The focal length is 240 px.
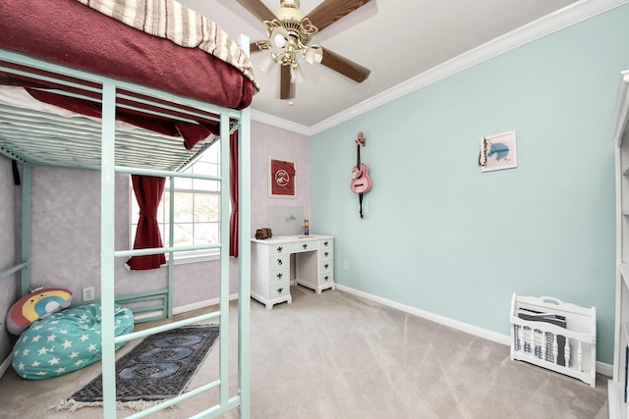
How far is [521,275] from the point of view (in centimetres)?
188

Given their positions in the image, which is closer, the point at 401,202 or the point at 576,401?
the point at 576,401

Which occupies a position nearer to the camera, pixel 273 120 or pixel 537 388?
pixel 537 388

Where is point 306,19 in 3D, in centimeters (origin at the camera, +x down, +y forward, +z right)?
(-108, 137, -5)

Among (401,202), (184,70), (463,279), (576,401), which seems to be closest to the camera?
(184,70)

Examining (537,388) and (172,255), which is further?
(172,255)

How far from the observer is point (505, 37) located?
1.90 meters

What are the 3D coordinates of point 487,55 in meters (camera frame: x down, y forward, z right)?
(-1.28, 2.02, 1.44)

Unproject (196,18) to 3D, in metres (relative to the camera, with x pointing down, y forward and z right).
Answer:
(-0.63, 0.80, -0.39)

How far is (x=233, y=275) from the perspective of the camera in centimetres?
302

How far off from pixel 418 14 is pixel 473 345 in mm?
2504

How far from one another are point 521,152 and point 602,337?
4.37 ft

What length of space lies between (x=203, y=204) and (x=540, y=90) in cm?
335

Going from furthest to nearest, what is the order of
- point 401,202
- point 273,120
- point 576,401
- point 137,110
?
point 273,120 > point 401,202 > point 576,401 > point 137,110

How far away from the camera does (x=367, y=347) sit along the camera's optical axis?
190 centimetres

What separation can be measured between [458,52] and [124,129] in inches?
101

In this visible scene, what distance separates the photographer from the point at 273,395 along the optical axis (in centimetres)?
142

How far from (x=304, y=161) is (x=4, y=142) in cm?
290

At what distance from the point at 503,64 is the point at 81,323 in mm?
3844

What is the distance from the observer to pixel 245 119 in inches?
41.0

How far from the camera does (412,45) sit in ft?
6.62

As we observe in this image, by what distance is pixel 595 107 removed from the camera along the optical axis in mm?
1601

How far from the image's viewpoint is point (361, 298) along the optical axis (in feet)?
9.84
